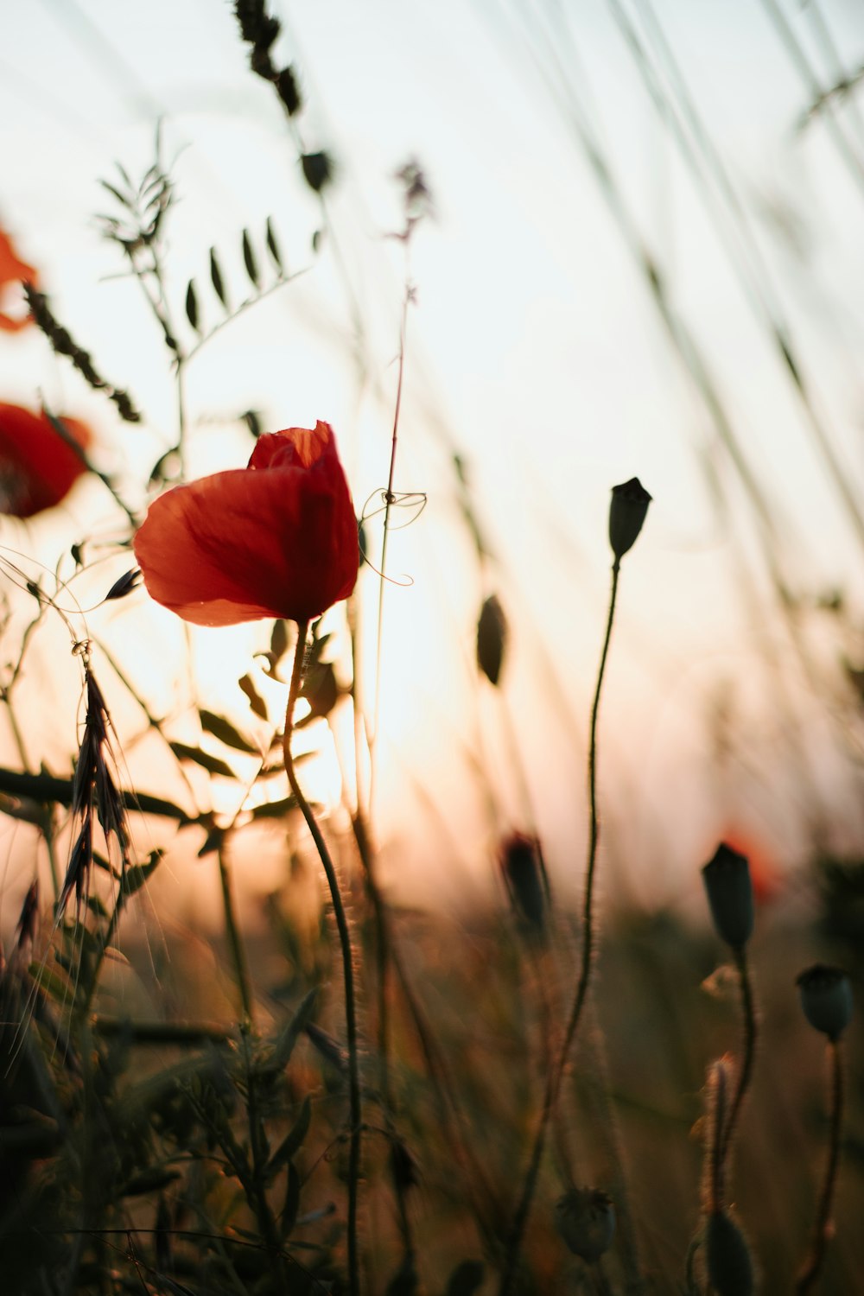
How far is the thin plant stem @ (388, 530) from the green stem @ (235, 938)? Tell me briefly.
Somewhere around 101 mm.
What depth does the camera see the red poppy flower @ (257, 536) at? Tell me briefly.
315 mm or so.
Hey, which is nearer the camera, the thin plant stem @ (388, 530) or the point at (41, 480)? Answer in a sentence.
I'd say the thin plant stem @ (388, 530).
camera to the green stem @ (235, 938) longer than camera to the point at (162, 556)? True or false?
true
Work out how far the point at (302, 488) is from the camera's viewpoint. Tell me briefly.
Close to 308 mm.
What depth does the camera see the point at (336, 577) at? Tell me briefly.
316 mm, roughly.
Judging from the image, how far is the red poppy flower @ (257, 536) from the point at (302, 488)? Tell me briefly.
15 mm
